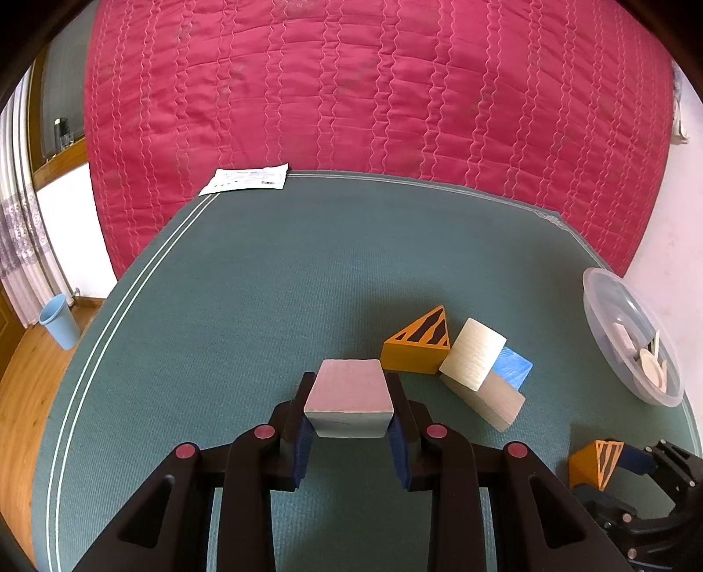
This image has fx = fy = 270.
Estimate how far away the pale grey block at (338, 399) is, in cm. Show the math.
Real size ≈ 3.1 cm
Edges: (307, 399), (391, 399)
Apparent size = 391 − 307 = 84 px
Depth = focal length × real size / apparent size = 270 × 3.1 / 84 = 10.0 cm
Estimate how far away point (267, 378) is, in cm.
16.5
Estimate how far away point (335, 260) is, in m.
0.26
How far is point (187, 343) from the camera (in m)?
0.17
